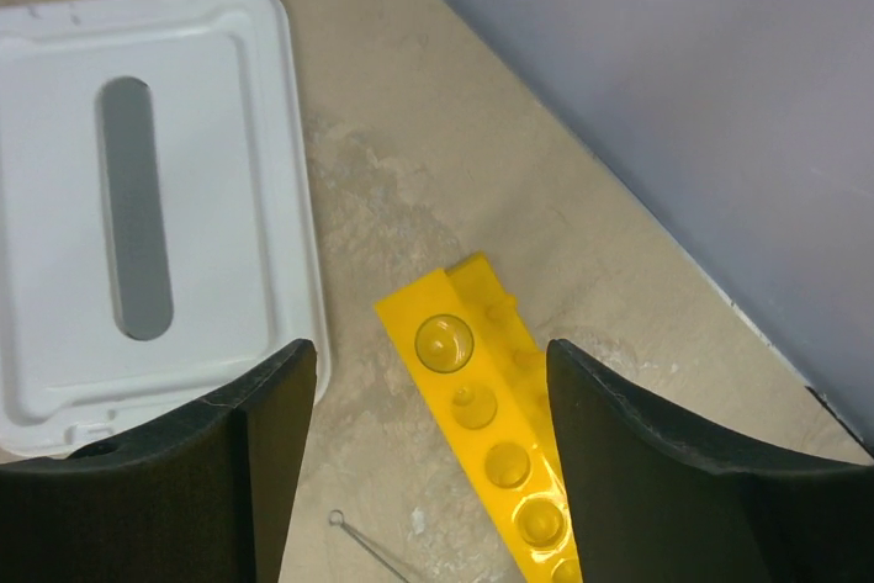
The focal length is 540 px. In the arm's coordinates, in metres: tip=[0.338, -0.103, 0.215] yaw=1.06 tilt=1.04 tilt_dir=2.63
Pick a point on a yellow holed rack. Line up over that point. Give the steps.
Yellow holed rack: at (471, 355)
Where the gripper would land: (430, 360)
Error right in the image ≈ 0.019 m
Error up in the image ≈ 0.003 m
Image right, in the arm's axes = (cos(yaw), sin(yaw)) = (cos(1.06), sin(1.06)) = (0.489, 0.872)
Image up, in the arm's axes = (-sin(yaw), cos(yaw)) = (-0.872, 0.489)
Move = error right × image right + error up × image up = 0.019 × (0.489, 0.872) + 0.003 × (-0.872, 0.489) = (0.007, 0.018) m
Target = tip + move = (0.338, -0.103) + (0.007, 0.018) = (0.345, -0.085) m
Length of the move = √(0.007² + 0.018²) = 0.019 m
Lined up to begin with (within 0.02 m)? 0.019 < 0.02, so yes
